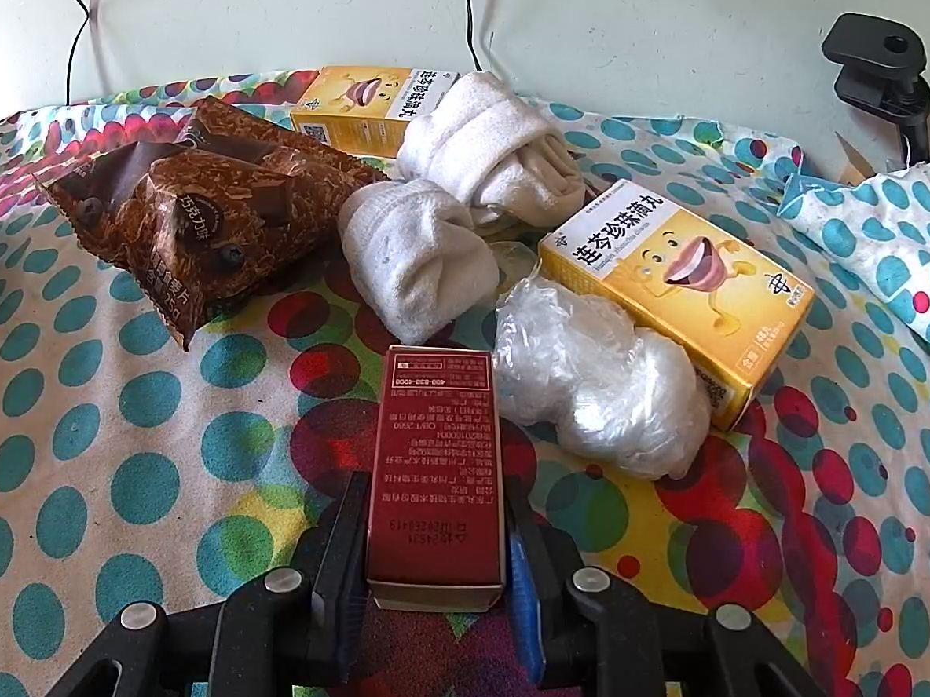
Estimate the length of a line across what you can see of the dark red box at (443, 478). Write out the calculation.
Actual size ≈ 2.8 cm
Edge pixels: (371, 478), (502, 478)
Apparent size = 502 - 371 = 131 px
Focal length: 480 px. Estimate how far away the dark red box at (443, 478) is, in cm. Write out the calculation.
Distance = focal length × actual size / apparent size = 480 × 2.8 / 131 = 10.3 cm
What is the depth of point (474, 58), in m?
0.290
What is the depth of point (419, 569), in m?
0.090
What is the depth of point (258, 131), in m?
0.208
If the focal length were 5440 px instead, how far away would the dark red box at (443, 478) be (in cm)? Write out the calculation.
Distance = focal length × actual size / apparent size = 5440 × 2.8 / 131 = 116.3 cm
